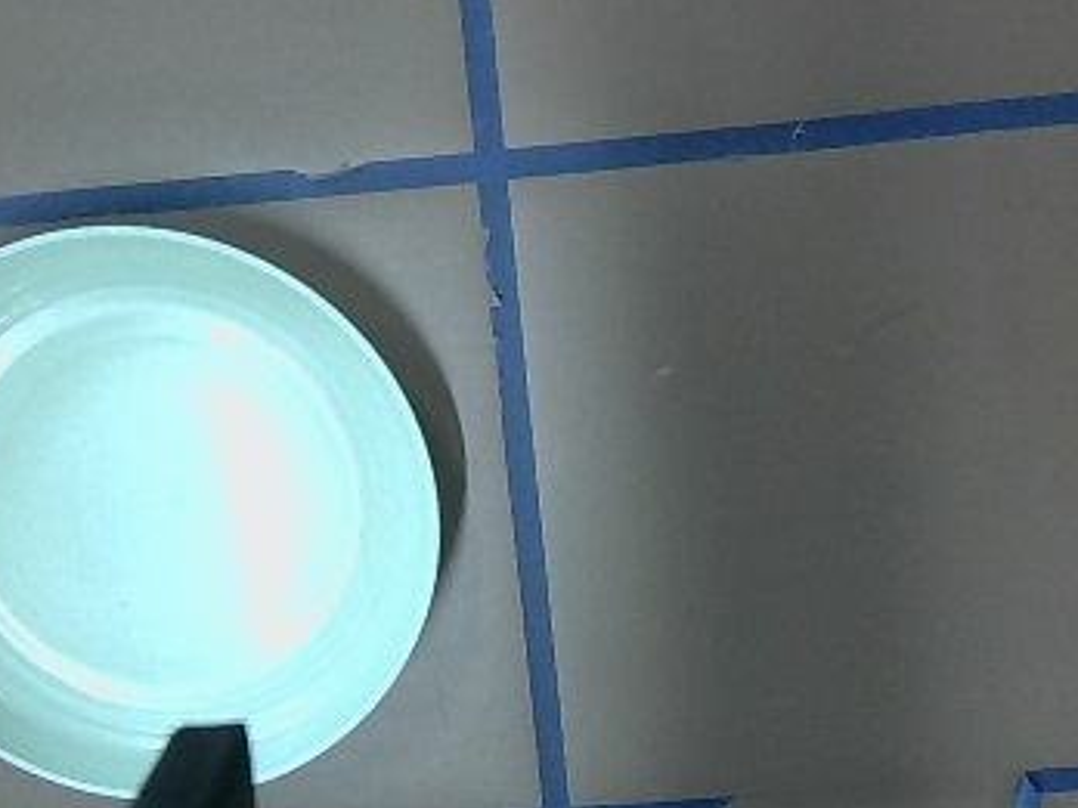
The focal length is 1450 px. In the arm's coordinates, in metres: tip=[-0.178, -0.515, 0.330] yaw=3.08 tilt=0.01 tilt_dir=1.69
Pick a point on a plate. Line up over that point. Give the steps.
Plate: at (140, 506)
Going straight down, the gripper lands at: (637, 313)
Gap right in the image ≈ -0.169 m
Gap up in the image ≈ -0.063 m
Image right, in the arm's axes = (cos(yaw), sin(yaw)) = (cos(3.08), sin(3.08)) = (-0.998, 0.062)
Image up, in the arm's axes = (-sin(yaw), cos(yaw)) = (-0.062, -0.998)
Move = gap right × image right + gap up × image up = -0.169 × (-0.998, 0.062) + (-0.063) × (-0.062, -0.998) = (0.173, 0.052) m
New position = tip + move = (-0.178, -0.515) + (0.173, 0.052) = (-0.005, -0.463) m
Length of the move = √(0.173² + 0.052²) = 0.181 m
Already lined up (within 0.02 m)? 0.181 ≥ 0.02, so no
